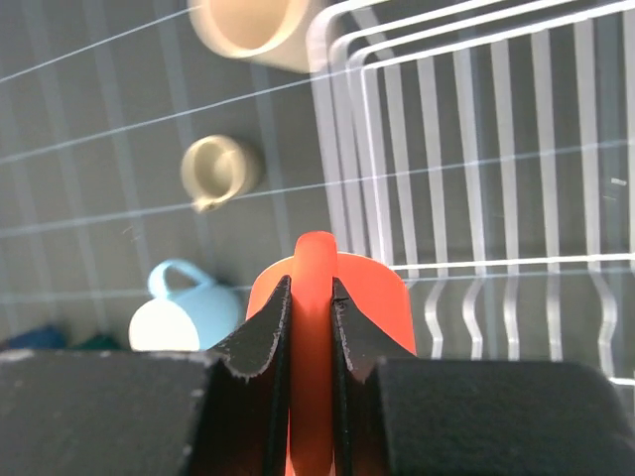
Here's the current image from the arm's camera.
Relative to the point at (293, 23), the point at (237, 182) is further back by 12 cm.
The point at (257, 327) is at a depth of 9 cm.
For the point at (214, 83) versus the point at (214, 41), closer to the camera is the point at (214, 41).
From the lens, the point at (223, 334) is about 44 cm away.
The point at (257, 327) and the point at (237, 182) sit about 32 cm from each other.
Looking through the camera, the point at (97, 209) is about 54 cm away.
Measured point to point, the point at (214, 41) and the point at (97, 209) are 35 cm apart.
